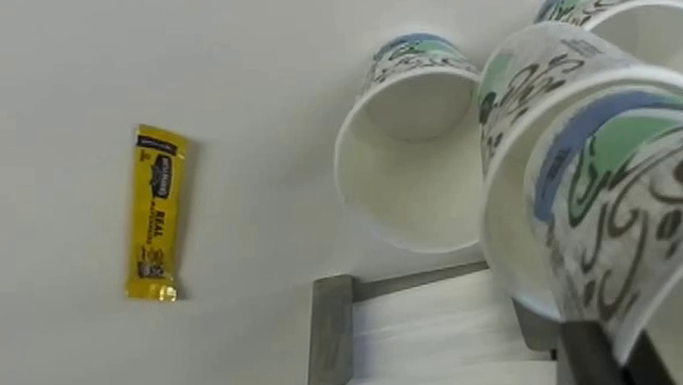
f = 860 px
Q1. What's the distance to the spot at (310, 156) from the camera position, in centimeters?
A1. ~49.3 centimeters.

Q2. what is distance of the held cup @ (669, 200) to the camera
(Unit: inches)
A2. ~6.3 inches.

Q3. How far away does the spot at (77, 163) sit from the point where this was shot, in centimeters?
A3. ~49.6 centimeters.

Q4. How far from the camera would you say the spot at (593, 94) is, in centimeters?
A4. ~24.7 centimeters.

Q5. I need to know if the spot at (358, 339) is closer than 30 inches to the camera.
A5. Yep.

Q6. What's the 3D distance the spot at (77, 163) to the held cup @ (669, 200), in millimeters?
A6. ~394 millimeters.

